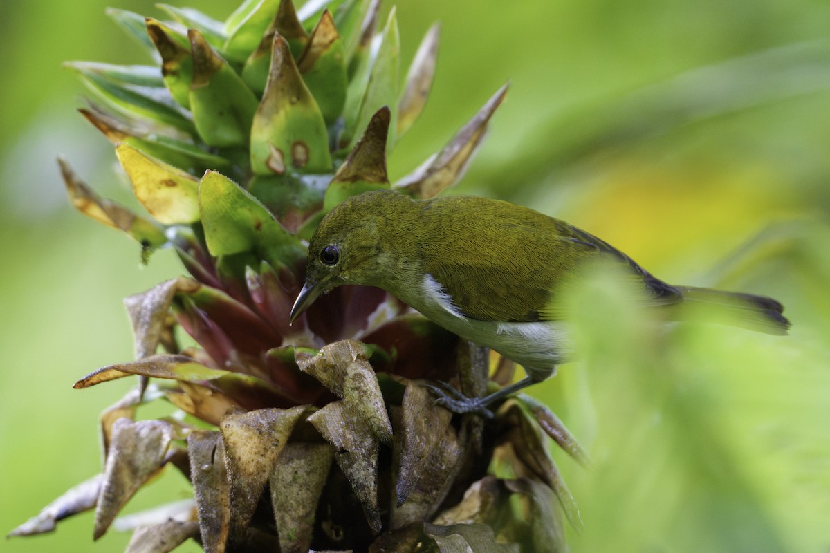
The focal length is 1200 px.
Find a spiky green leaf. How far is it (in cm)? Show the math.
Pixel: (287, 123)
Edges: (277, 34), (294, 167)
Span in the image = sqrt((294 - 277)**2 + (167 - 34)**2) = 134 px
Actual span ~ 2.6 cm
Distance from the camera = focal length * actual span / span in the image = 1200 * 2.6 / 134 = 23.3 cm
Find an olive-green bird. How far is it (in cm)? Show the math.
Pixel: (485, 277)
Edges: (311, 244), (788, 327)
Span in the image = sqrt((788 - 311)**2 + (327 - 244)**2) = 484 px
Actual span ~ 11.4 cm
Distance from the camera = focal length * actual span / span in the image = 1200 * 11.4 / 484 = 28.3 cm
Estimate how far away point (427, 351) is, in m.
0.234
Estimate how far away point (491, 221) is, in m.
0.284
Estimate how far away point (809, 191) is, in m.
0.356
